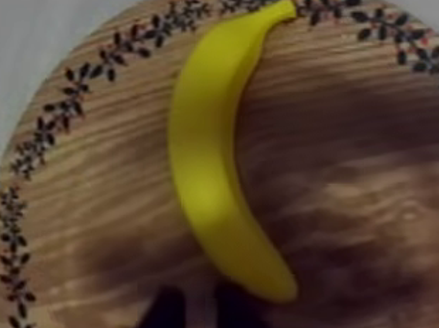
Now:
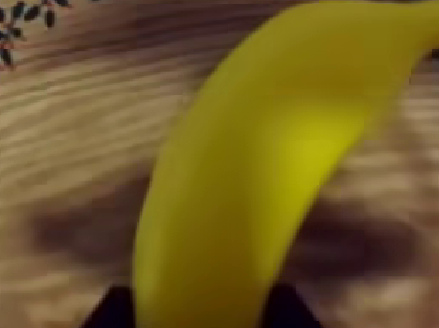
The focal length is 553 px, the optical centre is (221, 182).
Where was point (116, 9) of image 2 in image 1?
[163, 63]
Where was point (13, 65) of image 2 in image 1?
[83, 114]
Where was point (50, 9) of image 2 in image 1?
[110, 67]
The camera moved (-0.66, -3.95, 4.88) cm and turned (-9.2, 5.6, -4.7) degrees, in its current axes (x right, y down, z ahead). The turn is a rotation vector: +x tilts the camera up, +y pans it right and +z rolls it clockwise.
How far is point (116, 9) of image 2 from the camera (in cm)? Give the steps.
Same point in image 1: (163, 63)
Lens distortion: too large to triangulate
Estimated depth ≈ 22.5 cm
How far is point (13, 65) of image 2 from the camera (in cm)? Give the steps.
Same point in image 1: (83, 114)
Lens distortion: too large to triangulate
Estimated depth ≈ 23.3 cm
